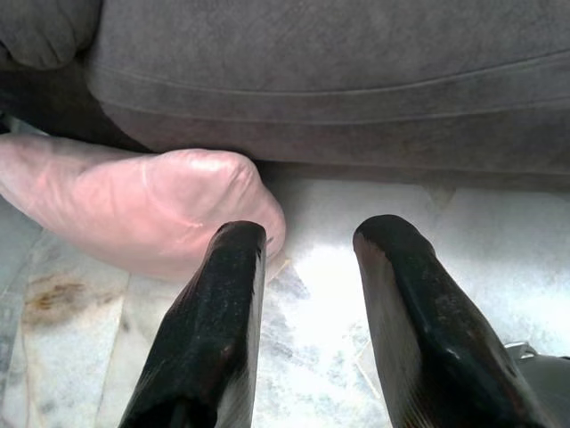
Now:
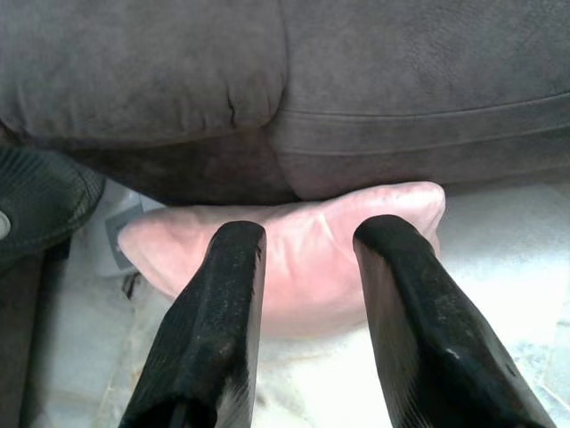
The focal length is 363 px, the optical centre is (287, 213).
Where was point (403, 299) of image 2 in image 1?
on the gripper
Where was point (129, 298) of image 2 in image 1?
hidden
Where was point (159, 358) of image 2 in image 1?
on the gripper
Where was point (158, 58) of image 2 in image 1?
out of view
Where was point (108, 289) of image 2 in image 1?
hidden
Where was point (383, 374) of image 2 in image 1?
on the gripper
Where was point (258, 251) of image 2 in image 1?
on the gripper
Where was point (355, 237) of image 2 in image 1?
on the gripper
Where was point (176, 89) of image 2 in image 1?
out of view
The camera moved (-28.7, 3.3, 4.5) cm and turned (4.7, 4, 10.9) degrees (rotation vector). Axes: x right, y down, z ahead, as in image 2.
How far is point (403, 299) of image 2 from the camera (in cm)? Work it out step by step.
In image 1: it moves with the camera, so can't triangulate
Estimated depth: about 6.7 cm
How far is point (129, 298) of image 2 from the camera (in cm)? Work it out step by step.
In image 1: hidden, so can't triangulate
Estimated depth: about 78.4 cm
